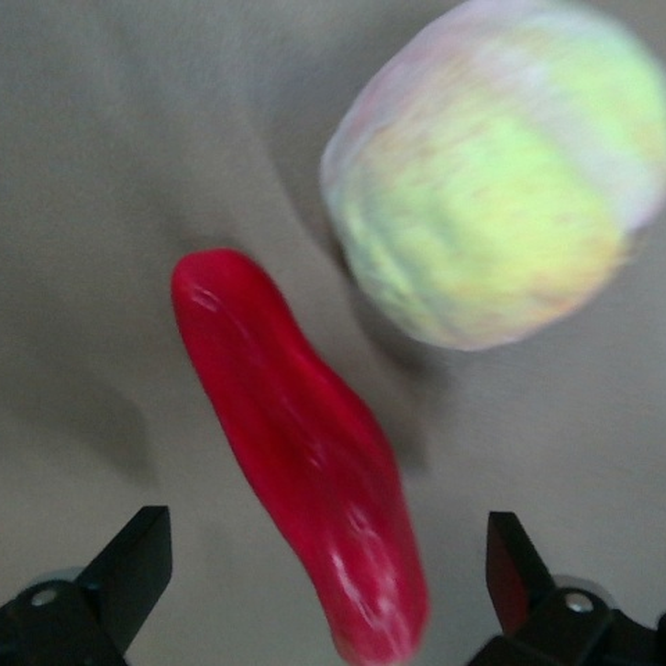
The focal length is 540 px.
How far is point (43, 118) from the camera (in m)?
0.142
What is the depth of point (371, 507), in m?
0.151
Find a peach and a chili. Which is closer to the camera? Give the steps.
Peach: pixel (505, 181), depth ≈ 11.0 cm
Chili: pixel (297, 458), depth ≈ 14.7 cm
Comparison: 11.0 < 14.7
Answer: peach
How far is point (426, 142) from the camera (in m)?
0.112
